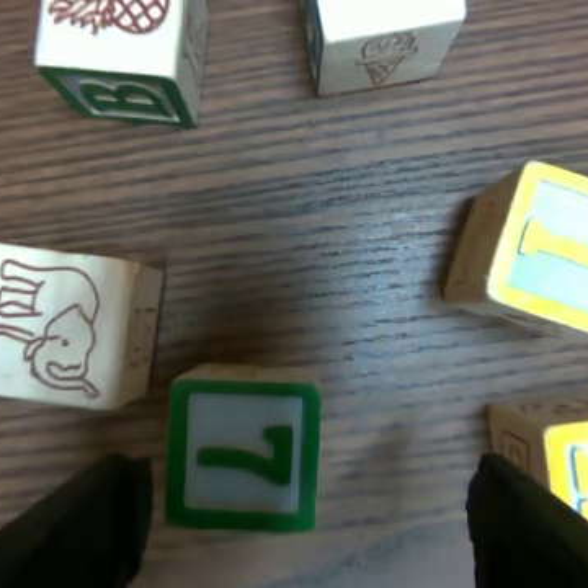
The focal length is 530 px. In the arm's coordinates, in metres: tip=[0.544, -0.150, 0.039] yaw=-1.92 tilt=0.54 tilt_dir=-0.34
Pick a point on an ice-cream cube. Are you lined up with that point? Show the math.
Ice-cream cube: at (383, 40)
Where the gripper would land: (286, 472)
Gap right in the picture ≈ 0.019 m
Gap up in the picture ≈ 0.090 m
Picture right, in the arm's axes = (cos(yaw), sin(yaw)) = (cos(-1.92), sin(-1.92)) = (-0.342, -0.940)
Picture up, in the arm's axes = (-sin(yaw), cos(yaw)) = (0.940, -0.342)
Move = gap right × picture right + gap up × picture up = 0.019 × (-0.342, -0.940) + 0.090 × (0.940, -0.342) = (0.078, -0.049) m
Goal = tip + move = (0.544, -0.150) + (0.078, -0.049) = (0.622, -0.199) m
Distance to move = √(0.078² + (-0.049)²) = 0.092 m
Lined up (within 0.02 m)? 0.092 ≥ 0.02, so no
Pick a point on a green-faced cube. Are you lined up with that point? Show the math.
Green-faced cube: at (242, 448)
Where the gripper would land: (286, 472)
Gap right in the picture ≈ -0.008 m
Gap up in the picture ≈ 0.005 m
Picture right, in the arm's axes = (cos(yaw), sin(yaw)) = (cos(-1.92), sin(-1.92)) = (-0.342, -0.940)
Picture up, in the arm's axes = (-sin(yaw), cos(yaw)) = (0.940, -0.342)
Move = gap right × picture right + gap up × picture up = -0.008 × (-0.342, -0.940) + 0.005 × (0.940, -0.342) = (0.007, 0.006) m
Goal = tip + move = (0.544, -0.150) + (0.007, 0.006) = (0.551, -0.144) m
Distance to move = √(0.007² + 0.006²) = 0.009 m
Lined up (within 0.02 m)? 0.009 < 0.02, so yes
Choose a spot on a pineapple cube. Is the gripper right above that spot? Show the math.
Pineapple cube: at (121, 59)
Where the gripper would land: (286, 472)
Gap right in the picture ≈ -0.035 m
Gap up in the picture ≈ 0.083 m
Picture right, in the arm's axes = (cos(yaw), sin(yaw)) = (cos(-1.92), sin(-1.92)) = (-0.342, -0.940)
Picture up, in the arm's axes = (-sin(yaw), cos(yaw)) = (0.940, -0.342)
Move = gap right × picture right + gap up × picture up = -0.035 × (-0.342, -0.940) + 0.083 × (0.940, -0.342) = (0.090, 0.005) m
Goal = tip + move = (0.544, -0.150) + (0.090, 0.005) = (0.634, -0.145) m
Distance to move = √(0.090² + 0.005²) = 0.090 m
Lined up (within 0.02 m)? 0.090 ≥ 0.02, so no
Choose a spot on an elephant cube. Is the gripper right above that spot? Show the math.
Elephant cube: at (61, 320)
Where the gripper would land: (286, 472)
Gap right in the picture ≈ -0.045 m
Gap up in the picture ≈ 0.029 m
Picture right, in the arm's axes = (cos(yaw), sin(yaw)) = (cos(-1.92), sin(-1.92)) = (-0.342, -0.940)
Picture up, in the arm's axes = (-sin(yaw), cos(yaw)) = (0.940, -0.342)
Move = gap right × picture right + gap up × picture up = -0.045 × (-0.342, -0.940) + 0.029 × (0.940, -0.342) = (0.043, 0.032) m
Goal = tip + move = (0.544, -0.150) + (0.043, 0.032) = (0.587, -0.118) m
Distance to move = √(0.043² + 0.032²) = 0.054 m
Lined up (within 0.02 m)? 0.054 ≥ 0.02, so no
